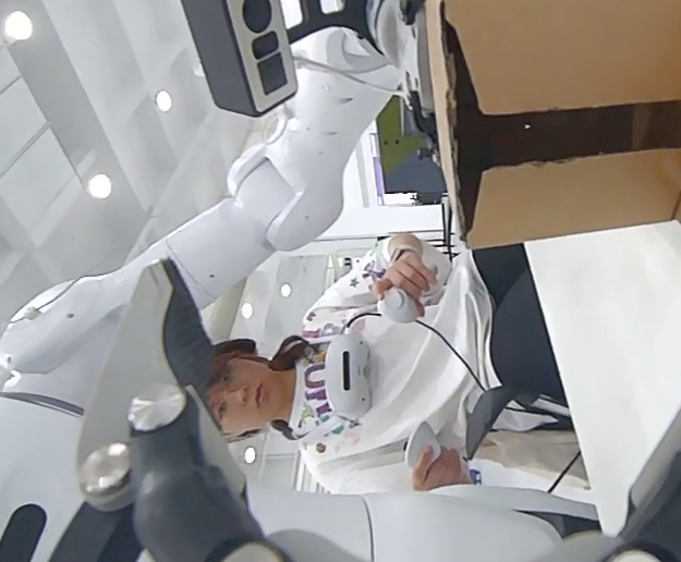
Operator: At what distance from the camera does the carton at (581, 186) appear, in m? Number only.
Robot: 0.150
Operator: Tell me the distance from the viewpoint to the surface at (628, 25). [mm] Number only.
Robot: 121
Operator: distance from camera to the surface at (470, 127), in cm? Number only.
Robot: 15.1
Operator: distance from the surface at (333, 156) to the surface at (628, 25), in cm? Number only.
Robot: 41.9
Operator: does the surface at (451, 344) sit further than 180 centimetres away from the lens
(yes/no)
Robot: no
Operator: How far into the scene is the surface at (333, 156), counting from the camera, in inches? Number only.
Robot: 20.8
